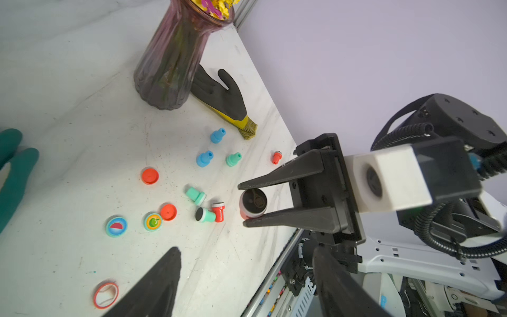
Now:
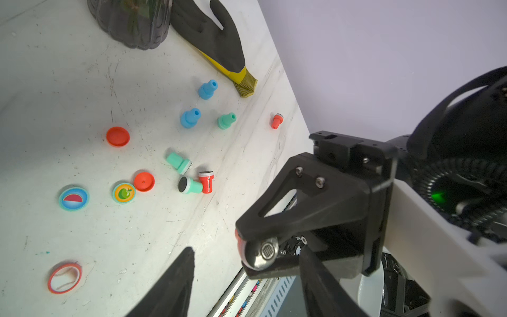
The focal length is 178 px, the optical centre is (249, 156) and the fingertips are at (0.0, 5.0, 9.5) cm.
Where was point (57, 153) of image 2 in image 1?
[107, 190]
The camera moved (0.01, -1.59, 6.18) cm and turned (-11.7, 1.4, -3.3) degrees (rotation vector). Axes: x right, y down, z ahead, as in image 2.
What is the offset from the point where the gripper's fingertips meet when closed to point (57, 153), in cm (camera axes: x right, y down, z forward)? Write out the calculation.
In image 1: (107, 190)
Lens distortion: small
Without the rotation = (107, 190) rotated by (11.7, -1.4, 3.3) degrees = (101, 145)
Parallax in x = 101 - 57 = 44 px
Pixels from centre = 101 - 249 = -148 px
Depth = (focal length * move right - pixels from centre * move ahead) / parallax = (178 * 0.01 - (-148) * 6.18) / 44 = (1.78 - (-914.64)) / 44 = 916.42 / 44 = 20.8 cm
Right of the camera = (x - centre x) * depth / focal length = (57 - 249) * 20.8 / 178 = -22.4 cm
Down from the camera = (y - centre y) * depth / focal length = (153 - 156) * 20.8 / 178 = -0.4 cm
From the fingertips = (right, down, depth) - fingertips = (-22.4, -0.4, 20.8) - (0.0, 5.0, 9.5) = (-22.4, -5.4, 11.3) cm
If I closed now, would that point be between the fingertips? no
